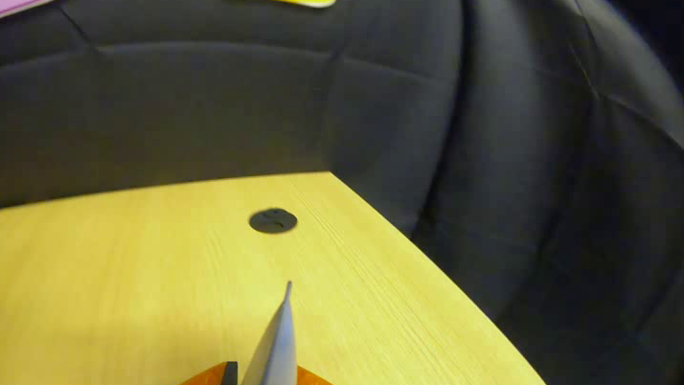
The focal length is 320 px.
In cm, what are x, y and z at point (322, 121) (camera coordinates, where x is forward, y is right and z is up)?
(44.3, -2.4, 11.9)

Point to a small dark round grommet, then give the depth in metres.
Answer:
[272,220], 0.339 metres

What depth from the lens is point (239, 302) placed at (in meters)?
0.213

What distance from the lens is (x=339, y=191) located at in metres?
0.444

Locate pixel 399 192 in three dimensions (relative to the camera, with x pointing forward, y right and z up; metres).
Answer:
(0.578, 0.111, 0.001)

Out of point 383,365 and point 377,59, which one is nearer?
point 383,365

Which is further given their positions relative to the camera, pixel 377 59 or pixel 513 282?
pixel 513 282

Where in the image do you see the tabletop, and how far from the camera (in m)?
(99, 288), 0.186 m

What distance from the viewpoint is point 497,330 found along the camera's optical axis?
21.9cm

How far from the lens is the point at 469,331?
21.6 cm

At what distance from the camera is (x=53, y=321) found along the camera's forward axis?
5.40 inches

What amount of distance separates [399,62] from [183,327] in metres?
0.485

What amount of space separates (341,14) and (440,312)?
414 millimetres

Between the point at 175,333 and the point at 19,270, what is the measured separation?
20.7 centimetres

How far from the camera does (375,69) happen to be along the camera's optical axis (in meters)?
0.435

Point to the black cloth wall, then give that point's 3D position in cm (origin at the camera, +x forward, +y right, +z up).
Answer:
[234,115], at (37.3, -13.3, 11.8)

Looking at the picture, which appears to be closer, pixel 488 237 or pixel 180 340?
pixel 180 340

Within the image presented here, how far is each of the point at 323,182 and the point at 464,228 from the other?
0.290 metres

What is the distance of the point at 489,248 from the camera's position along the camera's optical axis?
0.531 meters

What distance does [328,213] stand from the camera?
0.376 meters
